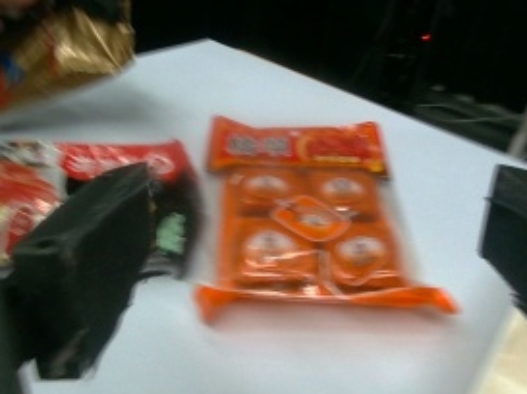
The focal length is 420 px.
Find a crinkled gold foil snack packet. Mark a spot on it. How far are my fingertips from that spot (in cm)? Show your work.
Where the fingertips would meet: at (308, 191), depth ≈ 11.2 cm
Crinkled gold foil snack packet: at (66, 47), depth ≈ 40.8 cm
Ahead = object depth - fingertip depth = 40.8 - 11.2 = 29.6 cm
Right of the fingertips ≈ -21.3 cm
Down from the fingertips ≈ -12.4 cm
Straight-line distance = sqrt(ahead^2 + right^2 + down^2) = sqrt(29.6^2 + (-21.3)^2 + (-12.4)^2) = 38.5 cm
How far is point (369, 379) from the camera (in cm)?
25.0
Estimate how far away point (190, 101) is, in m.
0.54
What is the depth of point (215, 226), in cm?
35.1
